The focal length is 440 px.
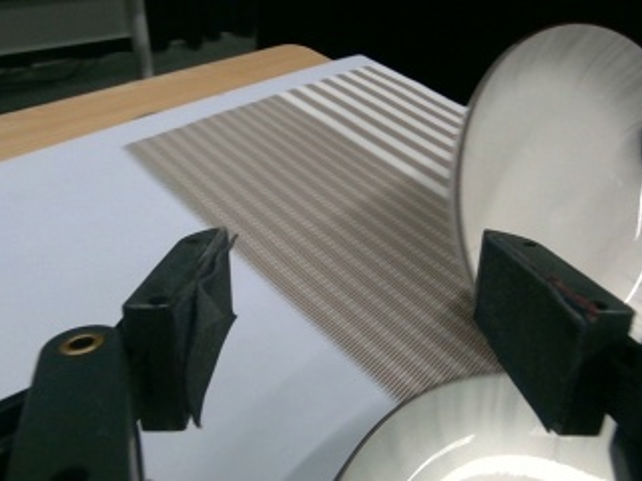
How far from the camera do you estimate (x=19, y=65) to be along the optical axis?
1291mm

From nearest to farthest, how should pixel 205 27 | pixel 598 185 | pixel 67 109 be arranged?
pixel 598 185
pixel 67 109
pixel 205 27

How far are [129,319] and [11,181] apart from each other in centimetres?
26.9

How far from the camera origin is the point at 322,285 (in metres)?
0.25

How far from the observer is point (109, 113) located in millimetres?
366

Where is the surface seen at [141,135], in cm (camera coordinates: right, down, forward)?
(-13.6, -8.0, 32.3)

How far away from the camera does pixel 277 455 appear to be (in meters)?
0.18

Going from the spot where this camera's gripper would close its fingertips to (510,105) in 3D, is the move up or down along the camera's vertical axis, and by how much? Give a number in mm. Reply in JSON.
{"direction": "up", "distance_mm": 76}

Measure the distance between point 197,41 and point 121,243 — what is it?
1459 millimetres

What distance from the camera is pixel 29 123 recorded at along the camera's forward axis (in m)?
0.34

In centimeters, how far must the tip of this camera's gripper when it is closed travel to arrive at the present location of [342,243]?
15.9

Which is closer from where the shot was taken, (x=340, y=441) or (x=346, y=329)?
(x=340, y=441)

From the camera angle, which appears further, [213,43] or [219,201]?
[213,43]

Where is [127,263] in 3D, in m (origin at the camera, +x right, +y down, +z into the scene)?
(-0.108, 0.013, 0.238)

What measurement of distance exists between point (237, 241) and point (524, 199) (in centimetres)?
16.6

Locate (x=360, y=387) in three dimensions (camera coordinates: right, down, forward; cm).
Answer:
(1.9, 7.0, 20.7)

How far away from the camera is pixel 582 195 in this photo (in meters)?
0.27

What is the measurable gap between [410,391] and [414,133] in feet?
0.79

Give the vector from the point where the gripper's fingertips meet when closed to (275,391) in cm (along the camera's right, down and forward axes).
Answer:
(-2.8, 6.3, 8.6)

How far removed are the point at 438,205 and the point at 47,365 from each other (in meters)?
0.28

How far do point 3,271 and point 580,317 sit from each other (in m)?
0.26

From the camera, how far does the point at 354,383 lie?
207mm

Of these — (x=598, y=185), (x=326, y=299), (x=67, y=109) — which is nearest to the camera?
(x=326, y=299)

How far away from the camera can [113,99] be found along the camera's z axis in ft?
1.27

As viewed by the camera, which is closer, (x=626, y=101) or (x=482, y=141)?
(x=482, y=141)

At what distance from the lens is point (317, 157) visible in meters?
0.33

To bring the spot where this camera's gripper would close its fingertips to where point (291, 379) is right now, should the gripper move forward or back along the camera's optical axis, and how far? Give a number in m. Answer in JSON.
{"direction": "forward", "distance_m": 0.092}
